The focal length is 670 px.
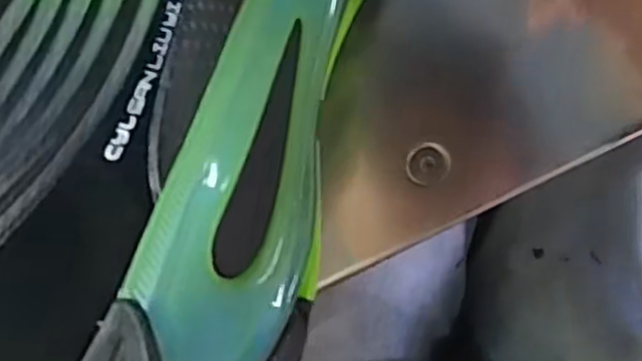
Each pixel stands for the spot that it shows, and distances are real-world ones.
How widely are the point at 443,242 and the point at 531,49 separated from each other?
0.107 metres

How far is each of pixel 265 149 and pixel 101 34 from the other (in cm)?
3.4

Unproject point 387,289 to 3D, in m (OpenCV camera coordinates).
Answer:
(0.033, 0.050, 0.324)

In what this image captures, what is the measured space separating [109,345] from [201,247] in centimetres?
1.9

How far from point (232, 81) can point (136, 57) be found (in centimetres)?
1.7

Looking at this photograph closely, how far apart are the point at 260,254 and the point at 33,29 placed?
53mm

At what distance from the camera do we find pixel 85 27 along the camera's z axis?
127mm

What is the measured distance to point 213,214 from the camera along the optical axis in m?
0.124

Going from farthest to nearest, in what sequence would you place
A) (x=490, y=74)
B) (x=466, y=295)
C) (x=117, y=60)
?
(x=466, y=295)
(x=490, y=74)
(x=117, y=60)

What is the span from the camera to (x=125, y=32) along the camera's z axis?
0.420 feet

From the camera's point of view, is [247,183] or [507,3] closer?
[247,183]

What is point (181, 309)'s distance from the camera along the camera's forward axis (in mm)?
118

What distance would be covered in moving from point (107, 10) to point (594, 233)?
261mm

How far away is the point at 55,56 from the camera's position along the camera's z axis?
0.125m

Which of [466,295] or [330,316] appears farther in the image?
[466,295]

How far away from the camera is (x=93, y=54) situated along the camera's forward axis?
0.413ft

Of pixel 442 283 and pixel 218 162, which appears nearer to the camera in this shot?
pixel 218 162

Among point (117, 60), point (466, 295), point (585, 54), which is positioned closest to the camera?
point (117, 60)

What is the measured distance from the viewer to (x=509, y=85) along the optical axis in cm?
33.6

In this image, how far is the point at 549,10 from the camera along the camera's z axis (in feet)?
1.024

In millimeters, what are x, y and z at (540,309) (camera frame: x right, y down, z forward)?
(114, 68, 343)

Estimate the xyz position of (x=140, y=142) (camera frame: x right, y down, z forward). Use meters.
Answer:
(-0.029, -0.007, 0.124)

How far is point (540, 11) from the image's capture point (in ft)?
1.033
